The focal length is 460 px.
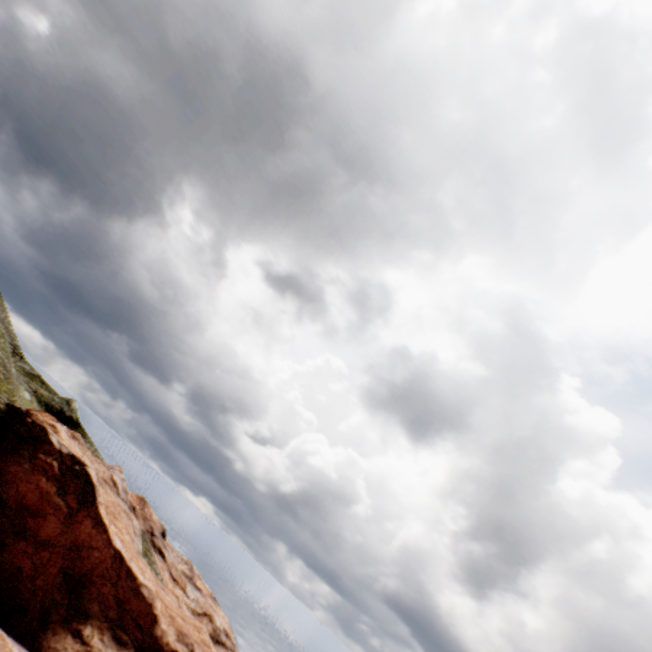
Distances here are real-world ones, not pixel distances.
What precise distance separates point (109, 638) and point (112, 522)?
9.22 m

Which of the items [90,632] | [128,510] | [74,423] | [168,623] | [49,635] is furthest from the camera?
[74,423]

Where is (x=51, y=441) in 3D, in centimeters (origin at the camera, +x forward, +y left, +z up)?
(3744, 2406, -1019)

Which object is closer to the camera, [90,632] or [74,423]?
[90,632]

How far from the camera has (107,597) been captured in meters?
32.9

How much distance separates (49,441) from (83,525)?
8327 mm

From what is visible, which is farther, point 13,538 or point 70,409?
point 70,409

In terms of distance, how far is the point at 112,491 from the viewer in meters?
45.1

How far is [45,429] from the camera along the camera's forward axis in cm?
3791

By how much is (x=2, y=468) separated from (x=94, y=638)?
49.9 feet

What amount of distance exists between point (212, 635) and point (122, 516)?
17989 mm

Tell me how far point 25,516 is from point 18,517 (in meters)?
0.52

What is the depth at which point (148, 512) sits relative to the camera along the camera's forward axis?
52.0 m

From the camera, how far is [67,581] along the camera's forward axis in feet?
102

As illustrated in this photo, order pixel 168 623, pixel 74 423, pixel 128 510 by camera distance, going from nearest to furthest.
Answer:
pixel 168 623 → pixel 128 510 → pixel 74 423

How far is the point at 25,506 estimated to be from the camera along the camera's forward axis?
33.2 metres

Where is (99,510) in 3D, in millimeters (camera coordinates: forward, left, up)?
(34968, 18694, -15272)

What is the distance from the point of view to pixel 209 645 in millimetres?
40041

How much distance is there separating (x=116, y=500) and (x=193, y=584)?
1622cm

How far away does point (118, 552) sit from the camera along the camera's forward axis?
34001 mm

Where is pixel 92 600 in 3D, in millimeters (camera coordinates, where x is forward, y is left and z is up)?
(32215, 18172, -21325)

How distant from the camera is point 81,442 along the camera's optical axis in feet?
150

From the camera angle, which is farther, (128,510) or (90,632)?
(128,510)
